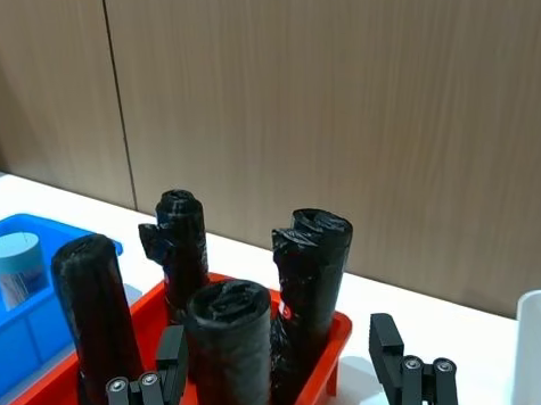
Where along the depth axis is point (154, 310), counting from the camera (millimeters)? 398
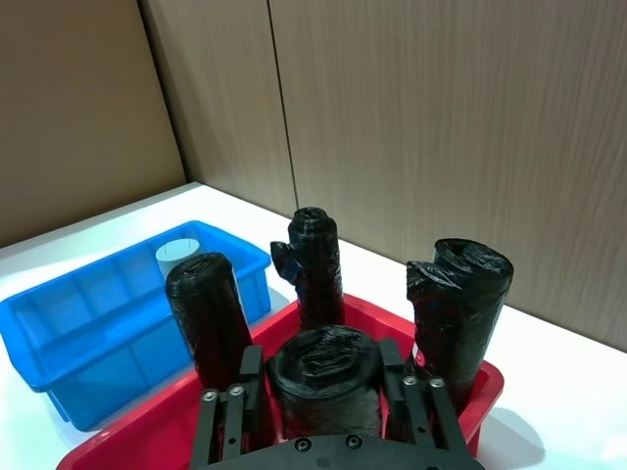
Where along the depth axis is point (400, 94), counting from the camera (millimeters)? 419
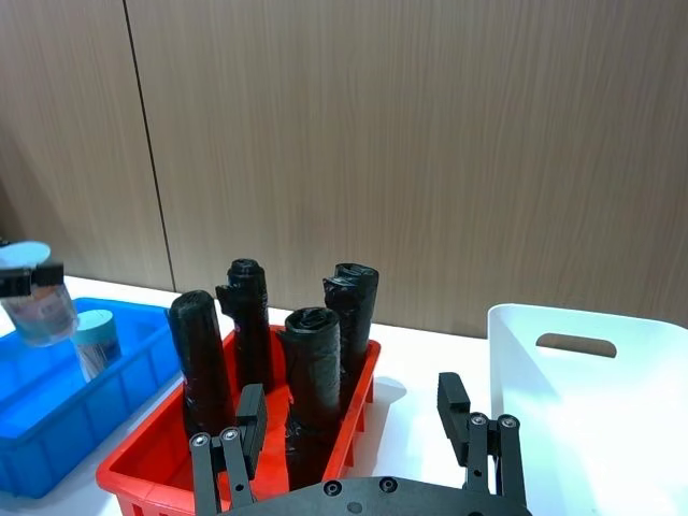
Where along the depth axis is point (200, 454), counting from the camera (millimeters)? 133
